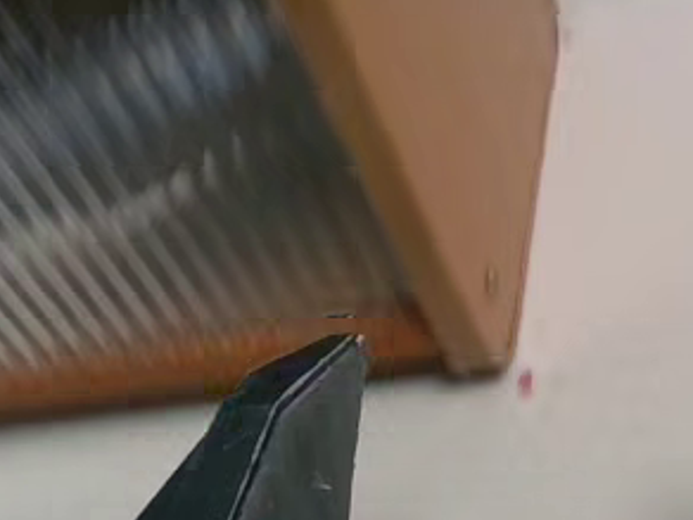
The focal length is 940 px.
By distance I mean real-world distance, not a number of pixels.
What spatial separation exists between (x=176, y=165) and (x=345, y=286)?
0.122 ft

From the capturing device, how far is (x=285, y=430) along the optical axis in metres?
0.084

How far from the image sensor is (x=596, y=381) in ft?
0.549

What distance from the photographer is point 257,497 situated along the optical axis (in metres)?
0.076

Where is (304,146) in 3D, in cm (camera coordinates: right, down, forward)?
(-0.6, -1.9, 15.4)

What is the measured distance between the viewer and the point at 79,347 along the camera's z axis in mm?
206

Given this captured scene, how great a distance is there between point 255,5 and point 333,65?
1.4 centimetres

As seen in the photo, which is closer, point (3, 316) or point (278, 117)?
point (278, 117)

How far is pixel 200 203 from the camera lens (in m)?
0.171

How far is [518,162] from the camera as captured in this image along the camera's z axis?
8.13 inches

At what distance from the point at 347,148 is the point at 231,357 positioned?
0.064m

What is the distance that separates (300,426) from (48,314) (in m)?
0.128

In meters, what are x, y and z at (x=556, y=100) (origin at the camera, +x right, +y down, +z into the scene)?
(0.055, -0.042, 0.239)

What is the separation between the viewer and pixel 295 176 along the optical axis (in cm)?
16.0

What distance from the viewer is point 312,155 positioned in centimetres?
15.5

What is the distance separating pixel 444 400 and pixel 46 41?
0.309ft

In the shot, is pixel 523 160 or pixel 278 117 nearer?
pixel 278 117

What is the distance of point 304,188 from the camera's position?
0.162 meters

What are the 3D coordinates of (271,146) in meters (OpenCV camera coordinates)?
(-0.012, -0.019, 0.157)

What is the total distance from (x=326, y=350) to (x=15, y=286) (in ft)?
0.381
